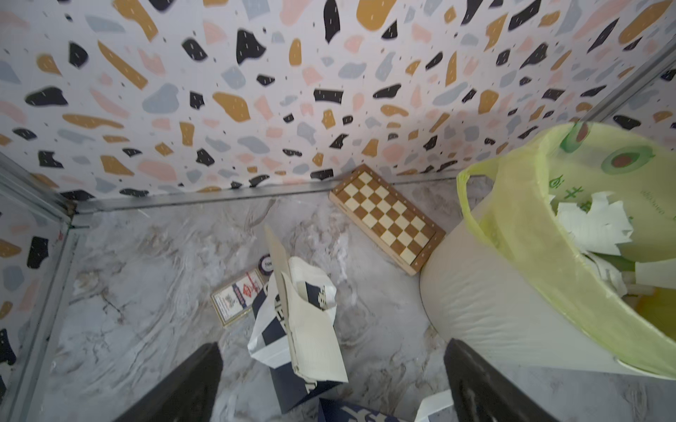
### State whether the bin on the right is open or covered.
The bin is open at the top.

### Which is further into the scene, the point at (x=581, y=32) or the point at (x=85, y=390)?
the point at (x=581, y=32)

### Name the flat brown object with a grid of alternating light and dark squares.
A chessboard

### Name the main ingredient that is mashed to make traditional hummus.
Chickpeas

### the point at (x=581, y=74) further than 100 centimeters from cam
(Y/N)
N

### Guess how far the point at (x=240, y=282) is from the lens. Answer in centimeters. Round it.
approximately 42 centimeters

### Which one is deeper in the image, the desk seen at (x=146, y=292) or the point at (x=521, y=256)?
the desk seen at (x=146, y=292)

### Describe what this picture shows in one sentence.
A gripper's view of a marble-patterned surface with a small checkered board, some white and navy paper-like scraps and a lined bin, in front of a wall with a colourful terrazzo pattern.

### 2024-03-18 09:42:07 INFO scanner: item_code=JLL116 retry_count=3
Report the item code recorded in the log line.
The item code is JLL116.

